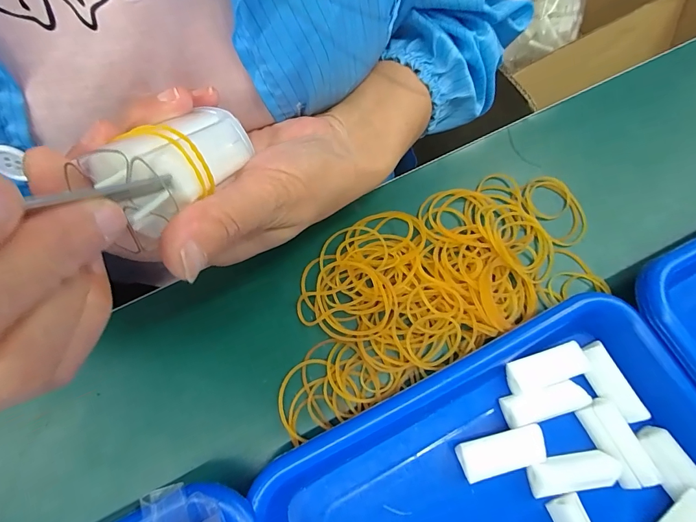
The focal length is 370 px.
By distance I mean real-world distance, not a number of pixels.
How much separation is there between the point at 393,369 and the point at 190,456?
4.89 inches

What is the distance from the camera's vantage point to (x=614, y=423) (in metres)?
0.21

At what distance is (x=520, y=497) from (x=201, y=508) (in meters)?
0.17

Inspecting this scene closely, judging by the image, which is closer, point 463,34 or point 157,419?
point 157,419

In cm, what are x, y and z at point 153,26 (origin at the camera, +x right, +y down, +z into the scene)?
(-7.7, -9.2, 14.8)

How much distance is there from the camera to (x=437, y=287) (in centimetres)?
22.9

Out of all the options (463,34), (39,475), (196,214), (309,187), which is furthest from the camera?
(463,34)

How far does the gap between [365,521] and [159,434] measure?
12.2cm

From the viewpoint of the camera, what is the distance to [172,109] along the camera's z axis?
0.15 meters

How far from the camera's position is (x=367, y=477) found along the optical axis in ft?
0.67

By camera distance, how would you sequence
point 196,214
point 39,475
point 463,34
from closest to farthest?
1. point 196,214
2. point 39,475
3. point 463,34

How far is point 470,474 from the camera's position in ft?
0.65

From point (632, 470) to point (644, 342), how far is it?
0.230 feet

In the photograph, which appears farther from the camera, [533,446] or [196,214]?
[533,446]

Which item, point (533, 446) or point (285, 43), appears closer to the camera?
point (285, 43)

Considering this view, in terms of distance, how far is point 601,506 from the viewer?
219 millimetres

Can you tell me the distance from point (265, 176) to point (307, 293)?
4.09 inches

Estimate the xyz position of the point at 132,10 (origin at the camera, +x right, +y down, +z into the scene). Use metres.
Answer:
(-0.081, -0.095, 0.141)

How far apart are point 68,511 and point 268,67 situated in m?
0.24

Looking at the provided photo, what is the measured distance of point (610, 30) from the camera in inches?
18.01

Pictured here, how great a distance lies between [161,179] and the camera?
0.13 meters

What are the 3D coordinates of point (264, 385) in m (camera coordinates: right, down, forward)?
(-0.052, 0.077, 0.232)

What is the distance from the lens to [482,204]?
0.868ft
